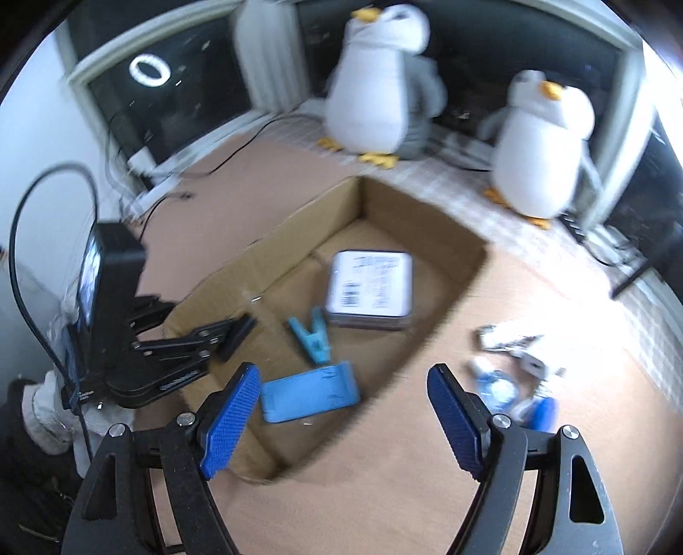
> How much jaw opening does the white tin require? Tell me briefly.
The white tin is approximately 7.3 cm in width.
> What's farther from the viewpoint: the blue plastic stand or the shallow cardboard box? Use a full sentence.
Comparing the shallow cardboard box and the blue plastic stand, the more distant object is the shallow cardboard box.
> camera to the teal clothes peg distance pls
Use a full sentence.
The teal clothes peg lies at roughly 22.5 cm from the camera.
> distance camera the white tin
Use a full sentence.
The estimated depth of the white tin from the camera is 22.5 cm.
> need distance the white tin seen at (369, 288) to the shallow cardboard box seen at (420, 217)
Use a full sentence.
The Euclidean distance from the white tin to the shallow cardboard box measures 9.1 cm.
